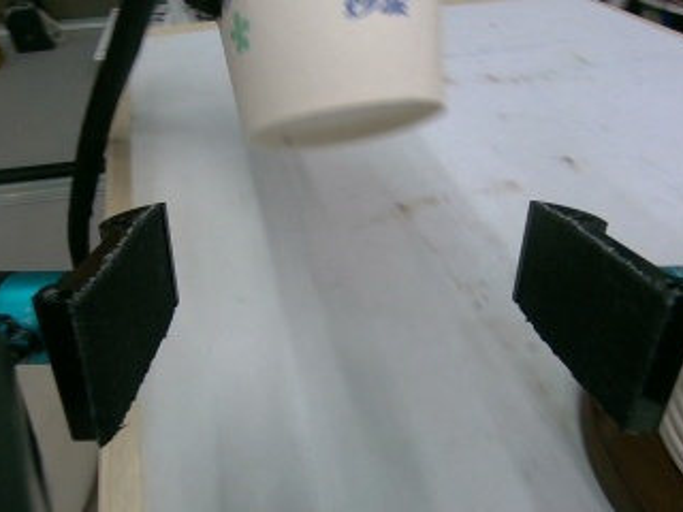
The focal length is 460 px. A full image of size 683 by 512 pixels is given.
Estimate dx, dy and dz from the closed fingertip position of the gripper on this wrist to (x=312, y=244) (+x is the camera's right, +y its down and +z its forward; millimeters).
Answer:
(-15, -14, 117)

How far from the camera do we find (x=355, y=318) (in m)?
0.197

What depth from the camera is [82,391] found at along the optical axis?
2.65 inches

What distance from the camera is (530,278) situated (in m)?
0.104

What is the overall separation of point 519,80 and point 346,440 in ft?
1.074

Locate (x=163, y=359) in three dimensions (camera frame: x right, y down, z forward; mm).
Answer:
(-71, 41, 179)

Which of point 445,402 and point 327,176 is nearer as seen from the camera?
point 445,402

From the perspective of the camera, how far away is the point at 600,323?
85 mm

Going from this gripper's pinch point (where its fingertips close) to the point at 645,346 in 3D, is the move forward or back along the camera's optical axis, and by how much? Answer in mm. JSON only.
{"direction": "back", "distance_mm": 37}

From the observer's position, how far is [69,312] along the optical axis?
64mm

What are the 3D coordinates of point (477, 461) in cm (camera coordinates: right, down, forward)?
(4.4, 6.8, 15.6)

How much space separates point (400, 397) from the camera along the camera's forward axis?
0.171 m

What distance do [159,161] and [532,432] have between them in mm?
246

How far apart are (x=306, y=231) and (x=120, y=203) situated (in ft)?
0.354

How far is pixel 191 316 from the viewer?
19.5 cm

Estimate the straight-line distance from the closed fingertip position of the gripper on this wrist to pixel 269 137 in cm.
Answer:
4.4

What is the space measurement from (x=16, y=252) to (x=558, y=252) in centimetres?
129.9

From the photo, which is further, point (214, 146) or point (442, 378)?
point (214, 146)

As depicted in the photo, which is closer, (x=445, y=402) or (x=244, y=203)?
(x=445, y=402)

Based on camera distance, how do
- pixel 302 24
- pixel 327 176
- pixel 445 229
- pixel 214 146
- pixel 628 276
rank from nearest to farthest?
1. pixel 628 276
2. pixel 302 24
3. pixel 445 229
4. pixel 327 176
5. pixel 214 146

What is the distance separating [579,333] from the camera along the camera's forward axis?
90 mm

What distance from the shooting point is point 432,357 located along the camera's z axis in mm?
185

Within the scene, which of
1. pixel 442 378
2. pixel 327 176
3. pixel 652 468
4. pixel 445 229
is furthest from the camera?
pixel 327 176

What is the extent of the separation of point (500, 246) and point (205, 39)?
0.348 meters

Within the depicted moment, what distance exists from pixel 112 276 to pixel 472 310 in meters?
0.160

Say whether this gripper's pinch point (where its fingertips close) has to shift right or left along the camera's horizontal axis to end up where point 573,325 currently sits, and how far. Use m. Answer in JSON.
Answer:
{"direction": "right", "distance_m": 0.044}

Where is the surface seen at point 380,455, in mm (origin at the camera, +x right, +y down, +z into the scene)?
(13, 67, 155)
